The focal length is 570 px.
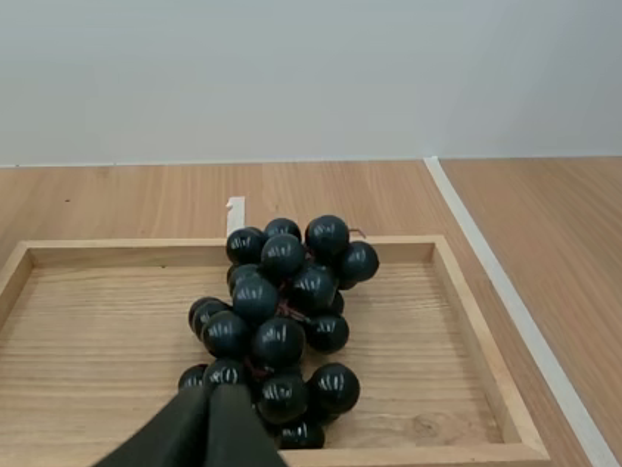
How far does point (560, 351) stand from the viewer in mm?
311

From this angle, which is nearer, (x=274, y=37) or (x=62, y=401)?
(x=62, y=401)

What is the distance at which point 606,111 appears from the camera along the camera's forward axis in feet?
1.638

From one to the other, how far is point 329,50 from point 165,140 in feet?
0.497

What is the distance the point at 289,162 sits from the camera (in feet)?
1.608

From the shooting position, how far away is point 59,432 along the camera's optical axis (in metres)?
0.243

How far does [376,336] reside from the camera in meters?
0.305

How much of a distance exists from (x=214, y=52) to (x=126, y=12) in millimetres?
70

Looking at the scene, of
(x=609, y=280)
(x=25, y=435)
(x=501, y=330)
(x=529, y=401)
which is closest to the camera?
(x=25, y=435)

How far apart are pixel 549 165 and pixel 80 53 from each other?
0.394m

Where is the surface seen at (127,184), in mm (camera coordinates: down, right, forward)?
(-39, -147, 450)

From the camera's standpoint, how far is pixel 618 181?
482mm

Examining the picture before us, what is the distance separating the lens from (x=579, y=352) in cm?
31.1

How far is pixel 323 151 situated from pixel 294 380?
0.297 meters

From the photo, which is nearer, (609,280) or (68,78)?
(609,280)

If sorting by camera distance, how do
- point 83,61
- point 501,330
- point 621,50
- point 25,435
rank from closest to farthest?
point 25,435 → point 501,330 → point 83,61 → point 621,50

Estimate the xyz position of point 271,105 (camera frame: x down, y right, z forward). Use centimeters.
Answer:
(-10.4, -3.2, 46.6)

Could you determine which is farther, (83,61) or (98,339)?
(83,61)

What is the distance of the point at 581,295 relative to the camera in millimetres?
353

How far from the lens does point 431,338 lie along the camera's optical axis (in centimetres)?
30.4

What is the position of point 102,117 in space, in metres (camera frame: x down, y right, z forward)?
(-0.094, -0.169, 0.457)

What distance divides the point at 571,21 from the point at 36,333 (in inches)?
17.23

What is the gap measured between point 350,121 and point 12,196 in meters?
0.276
